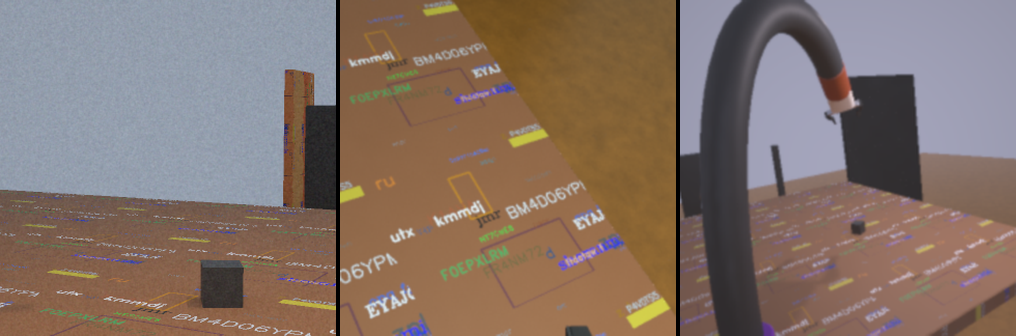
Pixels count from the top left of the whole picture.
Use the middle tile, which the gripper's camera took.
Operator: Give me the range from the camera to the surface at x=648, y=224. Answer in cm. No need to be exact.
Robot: About 147 centimeters from the camera.
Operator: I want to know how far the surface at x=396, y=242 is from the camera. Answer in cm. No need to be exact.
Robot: 50 centimeters.
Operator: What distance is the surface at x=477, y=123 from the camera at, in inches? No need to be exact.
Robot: Close to 24 inches.
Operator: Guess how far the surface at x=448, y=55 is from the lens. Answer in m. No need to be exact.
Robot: Maybe 0.67 meters.
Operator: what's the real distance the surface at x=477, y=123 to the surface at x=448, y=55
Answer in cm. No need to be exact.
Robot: Estimated: 11 centimeters.
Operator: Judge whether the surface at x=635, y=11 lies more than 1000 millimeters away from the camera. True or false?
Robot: true
